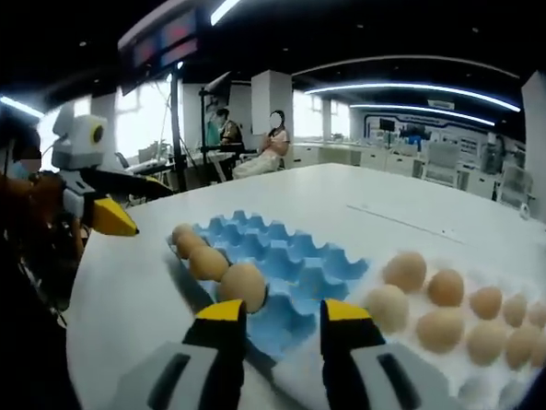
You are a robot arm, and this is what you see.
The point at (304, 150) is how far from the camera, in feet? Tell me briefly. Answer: Approximately 10.8 feet.
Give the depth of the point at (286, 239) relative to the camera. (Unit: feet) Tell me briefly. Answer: I'd estimate 0.8 feet.
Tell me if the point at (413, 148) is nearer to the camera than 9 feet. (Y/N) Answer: Y
